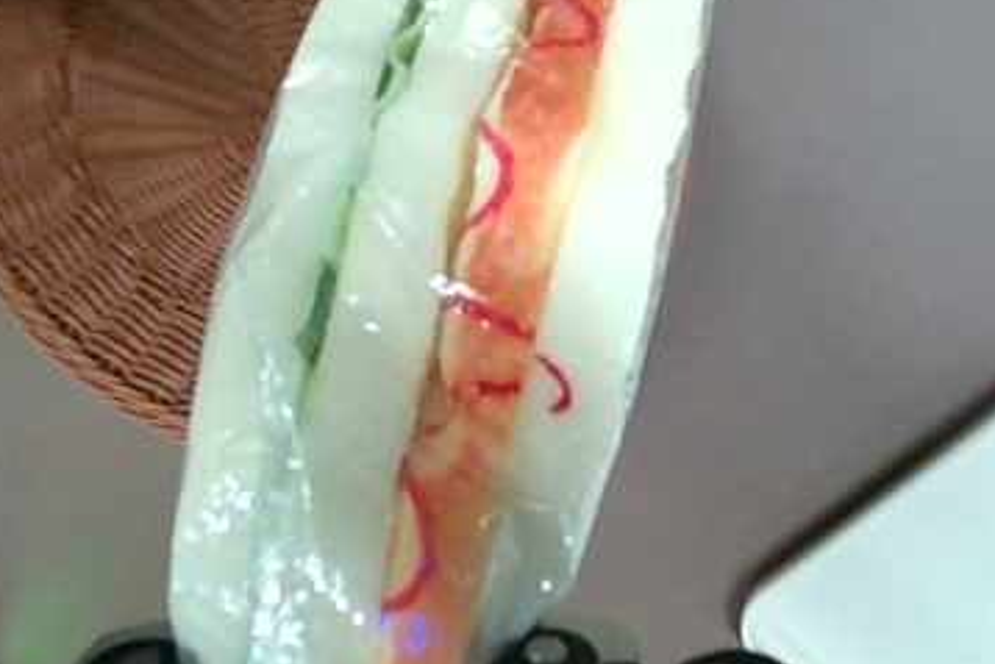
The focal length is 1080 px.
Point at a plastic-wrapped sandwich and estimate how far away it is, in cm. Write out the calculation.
Position in the image: (443, 273)
Endpoints: (219, 275), (638, 374)
Size in the image = √((638 − 219)² + (374 − 275)²) = 431 px
Real size ≈ 5.2 cm
Distance from the camera = focal length × real size ÷ size in the image = 1080 × 5.2 ÷ 431 = 13.0 cm
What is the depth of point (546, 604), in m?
0.123
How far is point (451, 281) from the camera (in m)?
0.129
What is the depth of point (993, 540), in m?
0.500
